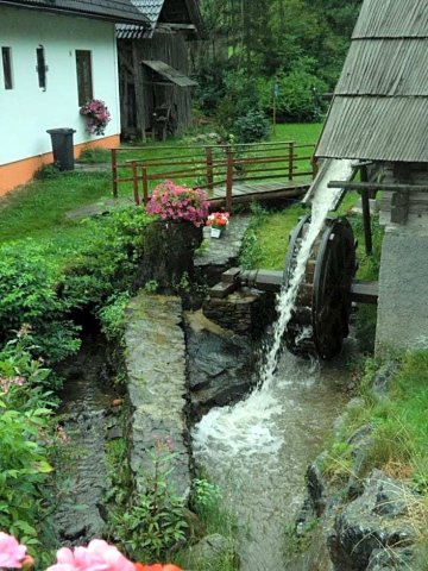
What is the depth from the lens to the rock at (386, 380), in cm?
654.9
